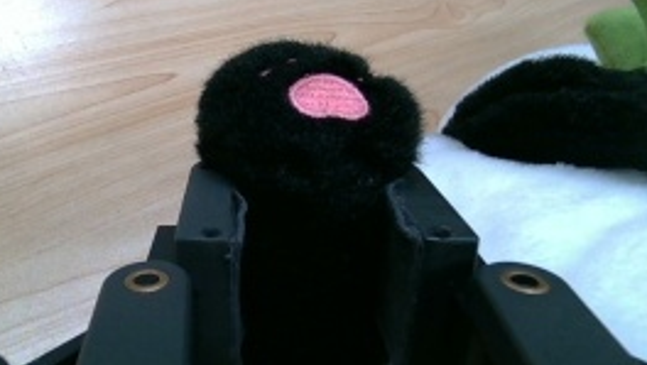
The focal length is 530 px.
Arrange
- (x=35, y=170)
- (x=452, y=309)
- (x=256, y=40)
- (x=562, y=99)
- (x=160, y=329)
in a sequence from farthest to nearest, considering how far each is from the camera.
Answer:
(x=256, y=40), (x=35, y=170), (x=562, y=99), (x=452, y=309), (x=160, y=329)

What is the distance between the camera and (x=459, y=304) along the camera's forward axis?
0.081m

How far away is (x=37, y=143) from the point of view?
0.172 m

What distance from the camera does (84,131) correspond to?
7.22 inches

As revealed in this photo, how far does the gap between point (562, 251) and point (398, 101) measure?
3.9 cm

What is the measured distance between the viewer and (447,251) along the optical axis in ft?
0.260

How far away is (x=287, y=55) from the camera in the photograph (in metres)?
0.090

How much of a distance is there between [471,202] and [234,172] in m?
0.048

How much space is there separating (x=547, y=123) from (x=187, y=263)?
0.074m

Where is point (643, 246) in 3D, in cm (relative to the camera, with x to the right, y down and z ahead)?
(5.3, 1.1, 9.8)

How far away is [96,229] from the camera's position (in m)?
0.164

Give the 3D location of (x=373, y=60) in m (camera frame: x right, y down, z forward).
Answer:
(0.025, -0.063, 0.282)

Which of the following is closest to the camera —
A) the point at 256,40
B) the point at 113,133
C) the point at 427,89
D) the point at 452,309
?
the point at 452,309

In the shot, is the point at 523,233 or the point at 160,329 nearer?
the point at 160,329

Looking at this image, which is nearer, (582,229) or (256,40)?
(582,229)

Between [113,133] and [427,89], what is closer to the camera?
[113,133]

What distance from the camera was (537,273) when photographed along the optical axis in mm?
79

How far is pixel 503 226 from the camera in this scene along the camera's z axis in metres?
0.103

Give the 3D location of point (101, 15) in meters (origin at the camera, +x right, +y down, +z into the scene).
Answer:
(-0.097, -0.073, 0.221)

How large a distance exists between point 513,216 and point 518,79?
0.033 metres

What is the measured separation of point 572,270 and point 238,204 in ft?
0.189

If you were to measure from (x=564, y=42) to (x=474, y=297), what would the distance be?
0.353 meters

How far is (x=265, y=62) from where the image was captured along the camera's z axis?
0.090m
